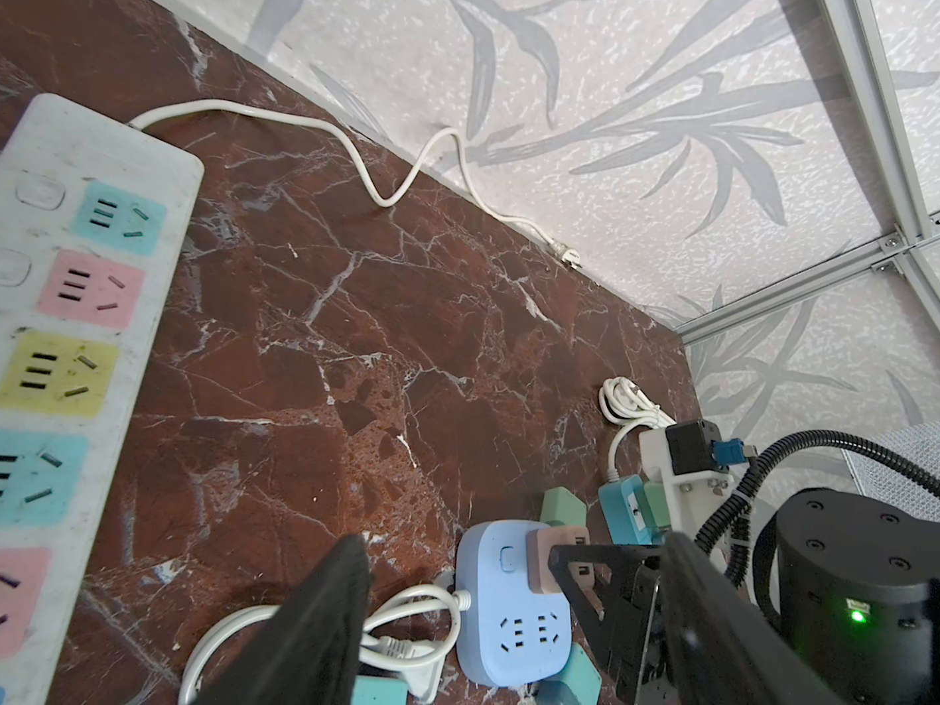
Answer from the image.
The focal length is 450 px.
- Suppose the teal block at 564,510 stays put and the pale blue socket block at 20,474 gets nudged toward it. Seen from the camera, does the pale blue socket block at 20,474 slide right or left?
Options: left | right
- right
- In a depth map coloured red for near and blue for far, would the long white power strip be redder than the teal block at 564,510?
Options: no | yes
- yes
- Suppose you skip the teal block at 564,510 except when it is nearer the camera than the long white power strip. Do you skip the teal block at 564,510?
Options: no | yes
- yes
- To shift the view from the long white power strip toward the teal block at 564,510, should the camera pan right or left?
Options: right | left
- right
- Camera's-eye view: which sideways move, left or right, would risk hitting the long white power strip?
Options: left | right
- left
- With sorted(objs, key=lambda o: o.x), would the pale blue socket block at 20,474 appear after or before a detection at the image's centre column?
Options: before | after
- before
